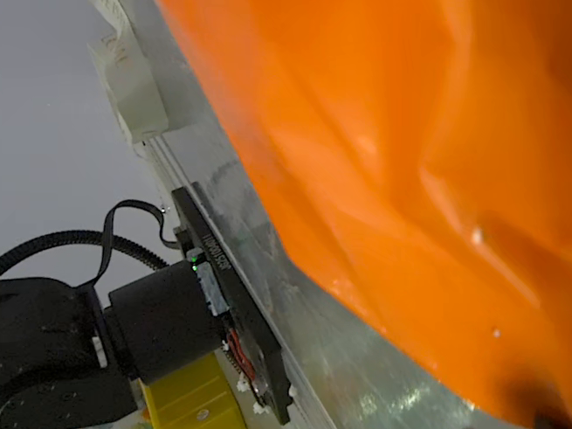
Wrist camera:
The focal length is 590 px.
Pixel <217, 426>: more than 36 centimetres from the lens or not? Yes
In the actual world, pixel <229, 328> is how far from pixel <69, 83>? About 35.7 centimetres
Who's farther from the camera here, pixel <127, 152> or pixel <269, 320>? Pixel <127, 152>
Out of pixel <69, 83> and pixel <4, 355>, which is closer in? Pixel <4, 355>
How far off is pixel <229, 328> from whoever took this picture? About 44.0 centimetres
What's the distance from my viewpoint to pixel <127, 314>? About 42.8 centimetres
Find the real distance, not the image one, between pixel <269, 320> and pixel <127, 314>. About 9.7 centimetres
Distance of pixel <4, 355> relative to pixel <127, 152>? About 38.1 centimetres
